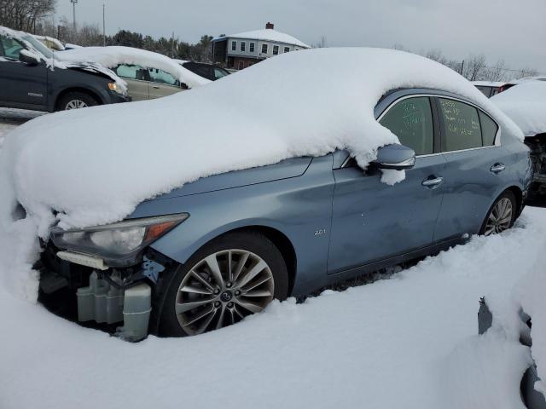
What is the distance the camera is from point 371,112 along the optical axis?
107 inches

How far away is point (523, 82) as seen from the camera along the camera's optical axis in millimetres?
8031

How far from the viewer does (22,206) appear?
2244 mm

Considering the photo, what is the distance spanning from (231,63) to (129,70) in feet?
185

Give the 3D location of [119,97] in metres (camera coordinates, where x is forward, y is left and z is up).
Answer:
(7.81, 2.80, 1.95)

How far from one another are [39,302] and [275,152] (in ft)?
4.70

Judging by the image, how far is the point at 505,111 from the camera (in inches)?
224

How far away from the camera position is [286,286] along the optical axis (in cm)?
245

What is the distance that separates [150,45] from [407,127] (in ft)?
232

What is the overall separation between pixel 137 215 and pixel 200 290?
0.49m

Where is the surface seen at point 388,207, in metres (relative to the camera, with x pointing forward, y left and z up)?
(2.76, -0.74, -0.02)

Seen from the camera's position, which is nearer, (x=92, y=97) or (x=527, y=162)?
(x=527, y=162)

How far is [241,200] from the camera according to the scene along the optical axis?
217cm

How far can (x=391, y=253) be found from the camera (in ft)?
9.56

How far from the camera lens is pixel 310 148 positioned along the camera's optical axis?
2482 millimetres

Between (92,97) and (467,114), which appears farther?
(92,97)

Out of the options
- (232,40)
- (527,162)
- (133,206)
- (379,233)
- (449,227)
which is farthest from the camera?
(232,40)

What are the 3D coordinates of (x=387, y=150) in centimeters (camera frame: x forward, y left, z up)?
(256, -68, 32)

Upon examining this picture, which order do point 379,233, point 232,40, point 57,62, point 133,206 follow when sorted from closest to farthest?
1. point 133,206
2. point 379,233
3. point 57,62
4. point 232,40

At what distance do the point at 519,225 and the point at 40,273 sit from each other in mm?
4241

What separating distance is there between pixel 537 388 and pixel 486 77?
5156 cm

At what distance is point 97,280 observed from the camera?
2121 mm
